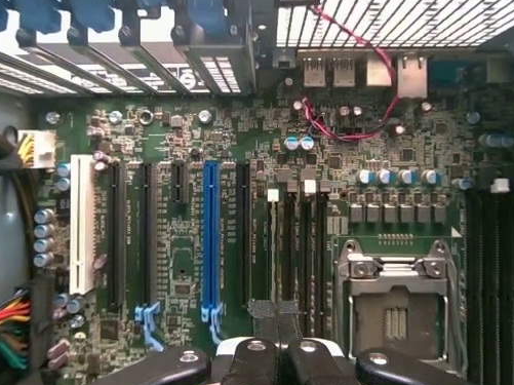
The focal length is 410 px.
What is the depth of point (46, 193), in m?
0.26
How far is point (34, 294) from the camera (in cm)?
24.1
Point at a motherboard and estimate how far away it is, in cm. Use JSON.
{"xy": [218, 205], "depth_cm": 25.5}
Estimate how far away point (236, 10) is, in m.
0.15
